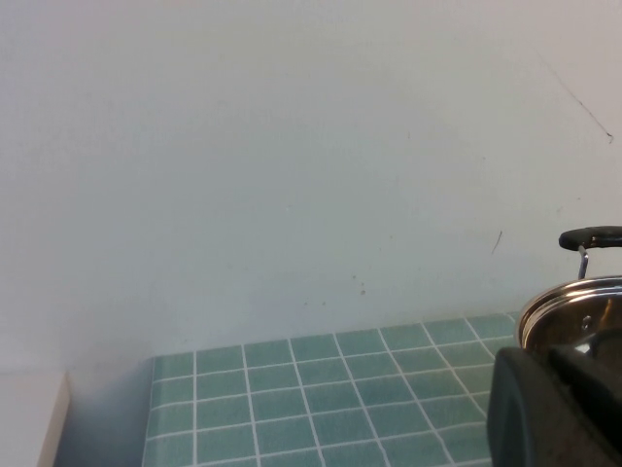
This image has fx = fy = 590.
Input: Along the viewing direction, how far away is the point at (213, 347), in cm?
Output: 59.5 cm
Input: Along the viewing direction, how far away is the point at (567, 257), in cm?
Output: 64.0 cm
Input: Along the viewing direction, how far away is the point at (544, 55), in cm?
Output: 54.8 cm
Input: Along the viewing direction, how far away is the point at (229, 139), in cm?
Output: 51.7 cm
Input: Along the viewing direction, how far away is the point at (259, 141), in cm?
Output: 52.2 cm
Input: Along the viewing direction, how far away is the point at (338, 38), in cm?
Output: 50.1 cm
